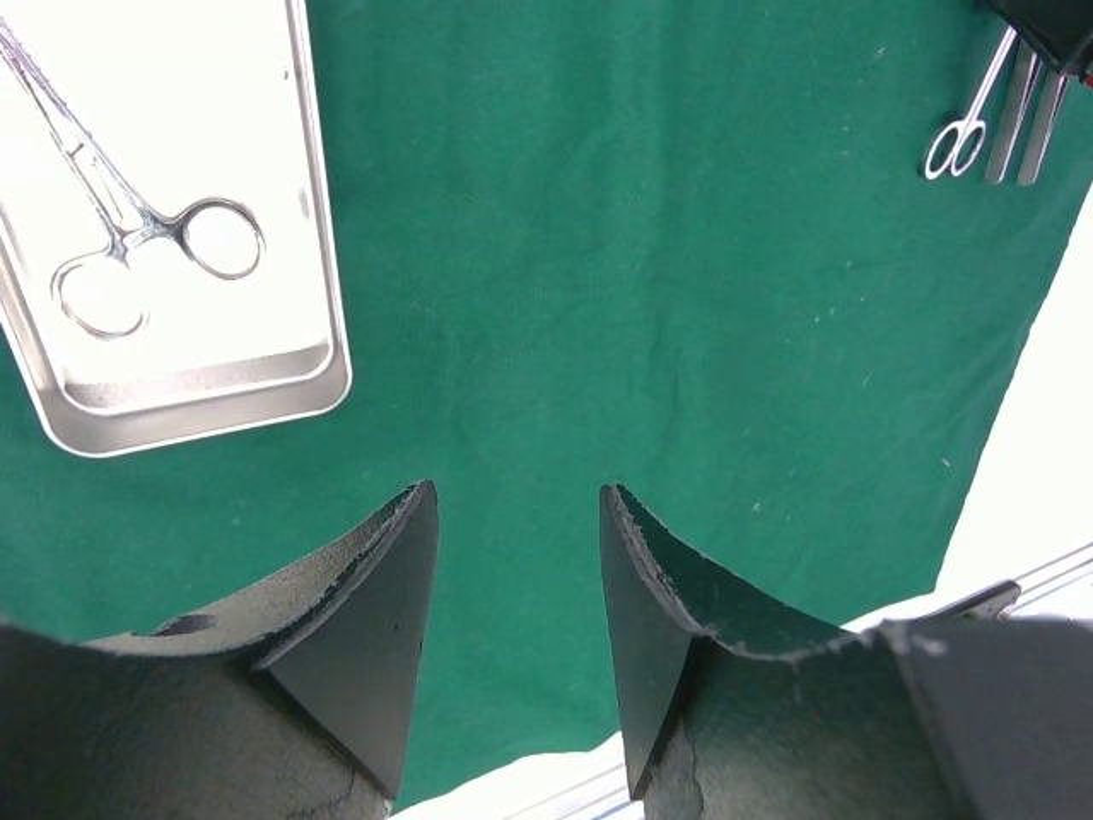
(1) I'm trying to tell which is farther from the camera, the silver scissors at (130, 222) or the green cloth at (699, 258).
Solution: The green cloth
